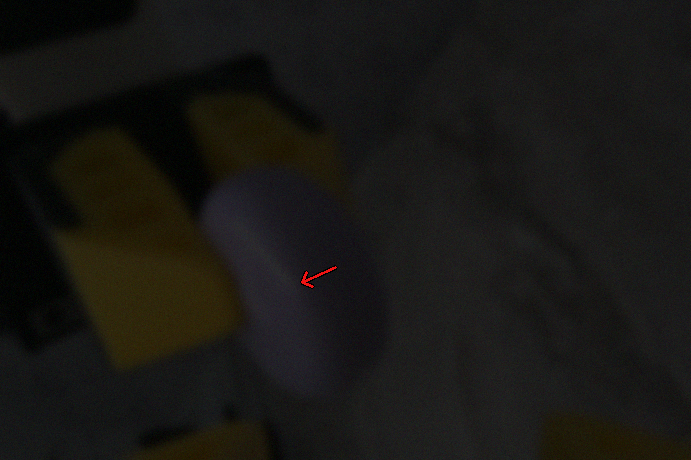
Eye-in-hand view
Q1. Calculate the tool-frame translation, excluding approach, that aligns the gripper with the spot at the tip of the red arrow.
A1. left: 0.017 m, up: 0.017 m

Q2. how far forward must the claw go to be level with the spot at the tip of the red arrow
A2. roughly 0.018 m

